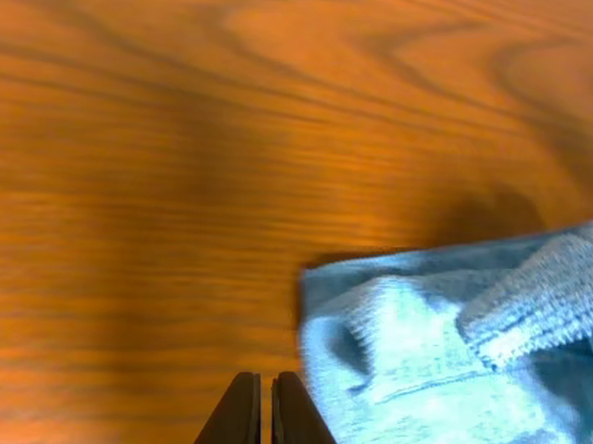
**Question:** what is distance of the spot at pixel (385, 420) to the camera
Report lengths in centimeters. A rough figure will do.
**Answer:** Around 22 cm

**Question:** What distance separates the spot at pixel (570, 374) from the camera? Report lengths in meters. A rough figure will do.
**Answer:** Around 0.26 m

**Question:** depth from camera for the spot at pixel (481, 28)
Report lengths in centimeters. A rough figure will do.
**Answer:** Around 35 cm

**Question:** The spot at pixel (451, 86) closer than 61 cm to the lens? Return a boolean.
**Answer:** True

